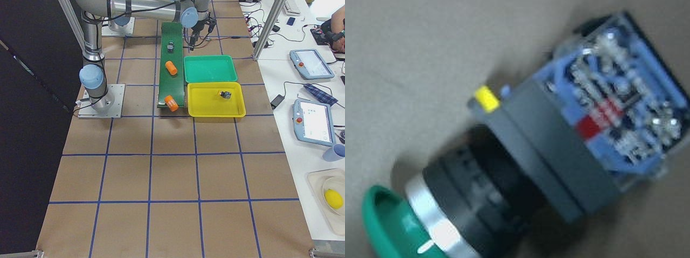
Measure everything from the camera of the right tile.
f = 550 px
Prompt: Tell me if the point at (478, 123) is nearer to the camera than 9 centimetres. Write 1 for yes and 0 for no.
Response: 0

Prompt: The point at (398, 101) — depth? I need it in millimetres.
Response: 154

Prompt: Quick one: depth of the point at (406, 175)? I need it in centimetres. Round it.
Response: 16

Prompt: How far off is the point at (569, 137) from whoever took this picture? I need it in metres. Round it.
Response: 0.13

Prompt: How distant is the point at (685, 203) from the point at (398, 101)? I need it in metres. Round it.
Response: 0.09

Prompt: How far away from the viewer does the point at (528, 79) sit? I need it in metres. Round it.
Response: 0.13

